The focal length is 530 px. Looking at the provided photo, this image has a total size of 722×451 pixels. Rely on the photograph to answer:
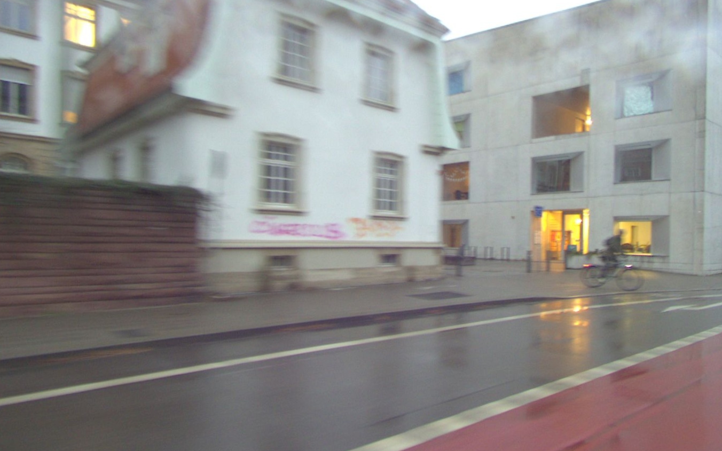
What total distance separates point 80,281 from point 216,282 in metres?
3.14

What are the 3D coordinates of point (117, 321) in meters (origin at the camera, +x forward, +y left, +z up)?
(8.94, 4.09, -1.55)

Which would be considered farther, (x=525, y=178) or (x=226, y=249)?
(x=525, y=178)

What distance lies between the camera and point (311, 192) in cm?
1441

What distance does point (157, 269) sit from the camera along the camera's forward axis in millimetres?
10789

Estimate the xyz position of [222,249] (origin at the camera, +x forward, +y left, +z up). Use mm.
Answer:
(12587, 3268, -552)

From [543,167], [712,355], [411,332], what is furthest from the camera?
[543,167]

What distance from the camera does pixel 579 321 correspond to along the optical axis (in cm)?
1002

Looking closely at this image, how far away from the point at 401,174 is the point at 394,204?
972 mm

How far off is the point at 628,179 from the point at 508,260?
7378mm

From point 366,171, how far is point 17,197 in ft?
29.2

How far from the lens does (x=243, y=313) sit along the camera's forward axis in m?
9.99

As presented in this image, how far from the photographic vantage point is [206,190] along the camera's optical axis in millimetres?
12418

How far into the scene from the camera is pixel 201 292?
1161 centimetres

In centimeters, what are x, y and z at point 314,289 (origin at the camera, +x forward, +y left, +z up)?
(1380, 119, -159)

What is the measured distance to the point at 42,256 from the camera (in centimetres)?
949

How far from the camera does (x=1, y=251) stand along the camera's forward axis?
910cm

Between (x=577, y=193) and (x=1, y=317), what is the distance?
28.0 metres

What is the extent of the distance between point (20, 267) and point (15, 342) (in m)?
2.47

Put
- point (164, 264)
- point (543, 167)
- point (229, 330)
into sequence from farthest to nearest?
point (543, 167), point (164, 264), point (229, 330)

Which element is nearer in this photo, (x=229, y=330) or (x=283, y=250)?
(x=229, y=330)

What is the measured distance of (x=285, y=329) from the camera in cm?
919

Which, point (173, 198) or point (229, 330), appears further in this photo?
point (173, 198)
